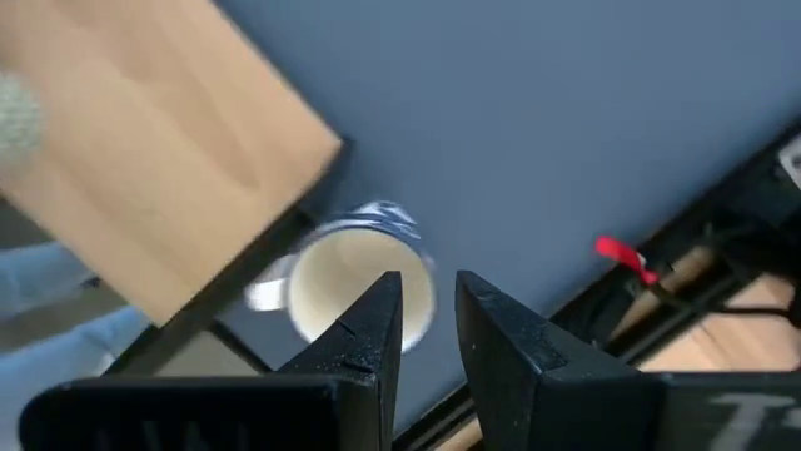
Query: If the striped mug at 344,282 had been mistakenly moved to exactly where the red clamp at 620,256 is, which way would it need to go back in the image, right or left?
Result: left
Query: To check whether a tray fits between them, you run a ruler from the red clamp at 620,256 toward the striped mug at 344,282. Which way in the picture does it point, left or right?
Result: left
